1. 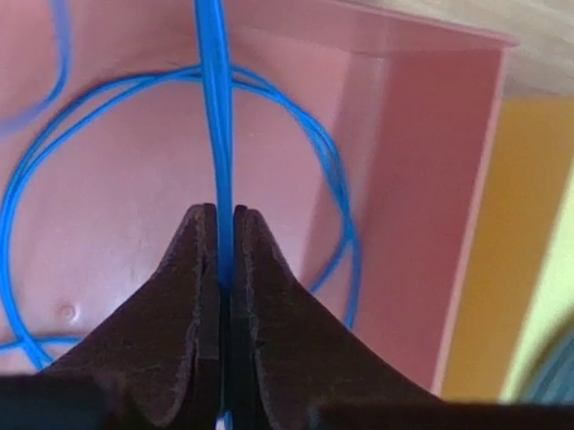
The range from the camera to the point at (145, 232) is 24.8 centimetres.
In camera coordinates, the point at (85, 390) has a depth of 3.3 centimetres.
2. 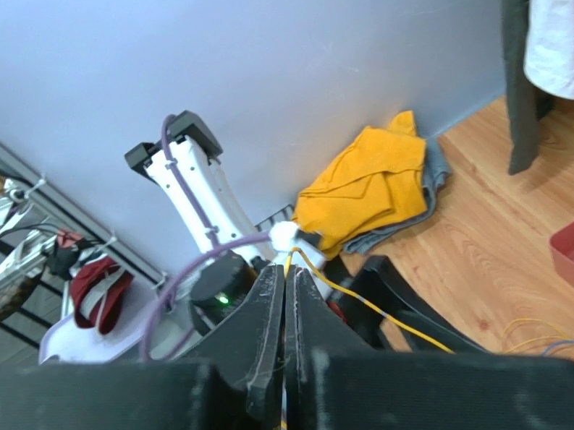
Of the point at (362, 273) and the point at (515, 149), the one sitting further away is the point at (515, 149).
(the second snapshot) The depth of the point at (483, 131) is 79.6 centimetres.
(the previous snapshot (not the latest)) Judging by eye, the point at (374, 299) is 25.8 centimetres from the camera.
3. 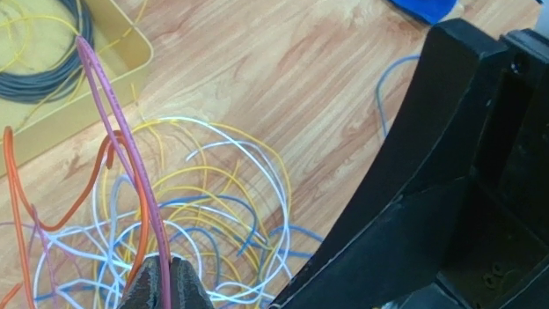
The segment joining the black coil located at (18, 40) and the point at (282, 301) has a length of 37.7 centimetres.
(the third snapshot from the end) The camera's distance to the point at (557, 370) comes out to 30.5 centimetres.
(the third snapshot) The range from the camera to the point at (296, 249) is 47.5 centimetres.
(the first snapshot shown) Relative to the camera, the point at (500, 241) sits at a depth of 25.2 centimetres.
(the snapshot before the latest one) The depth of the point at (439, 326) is 35.7 centimetres.
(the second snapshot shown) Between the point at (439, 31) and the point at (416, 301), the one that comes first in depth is the point at (416, 301).
